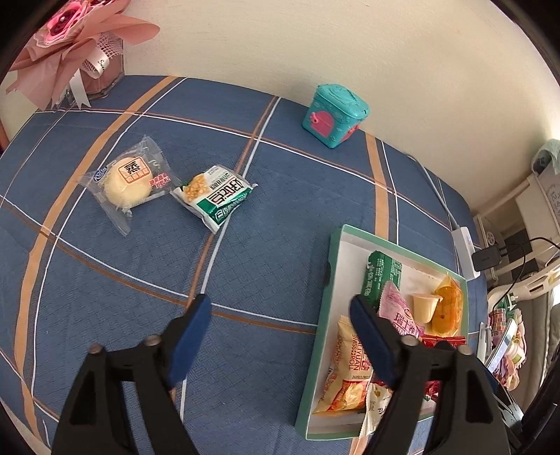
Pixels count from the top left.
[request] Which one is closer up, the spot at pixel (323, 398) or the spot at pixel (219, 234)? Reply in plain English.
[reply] It's the spot at pixel (323, 398).
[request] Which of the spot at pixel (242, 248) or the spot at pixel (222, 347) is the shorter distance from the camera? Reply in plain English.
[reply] The spot at pixel (222, 347), it seems.
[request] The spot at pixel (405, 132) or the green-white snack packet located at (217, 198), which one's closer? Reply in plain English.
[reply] The green-white snack packet located at (217, 198) is the nearer one.
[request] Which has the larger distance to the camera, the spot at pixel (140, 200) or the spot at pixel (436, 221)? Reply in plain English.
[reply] Farther: the spot at pixel (436, 221)
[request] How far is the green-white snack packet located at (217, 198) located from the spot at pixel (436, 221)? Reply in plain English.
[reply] They're about 0.401 metres apart.
